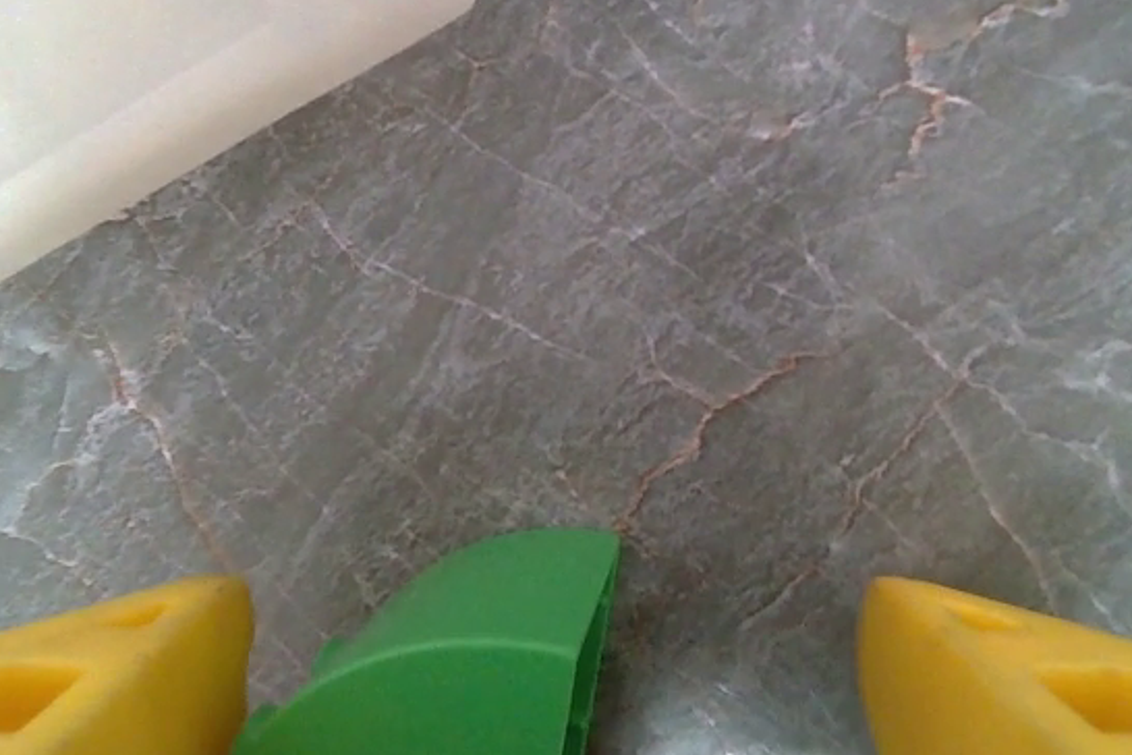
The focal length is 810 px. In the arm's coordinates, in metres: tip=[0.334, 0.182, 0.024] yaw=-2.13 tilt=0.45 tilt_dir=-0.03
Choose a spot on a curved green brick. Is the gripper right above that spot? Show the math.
Curved green brick: pixel (455, 683)
Going straight down, the gripper lands at: (559, 617)
Error right in the picture ≈ -0.004 m
Error up in the picture ≈ 0.003 m
Picture right, in the arm's axes = (cos(yaw), sin(yaw)) = (cos(-2.13), sin(-2.13)) = (-0.531, -0.848)
Picture up, in the arm's axes = (-sin(yaw), cos(yaw)) = (0.848, -0.531)
Move = error right × picture right + error up × picture up = -0.004 × (-0.531, -0.848) + 0.003 × (0.848, -0.531) = (0.005, 0.002) m
Goal = tip + move = (0.334, 0.182) + (0.005, 0.002) = (0.339, 0.184) m
Length of the move = √(0.005² + 0.002²) = 0.005 m
Lined up (within 0.02 m)? 0.005 < 0.02, so yes
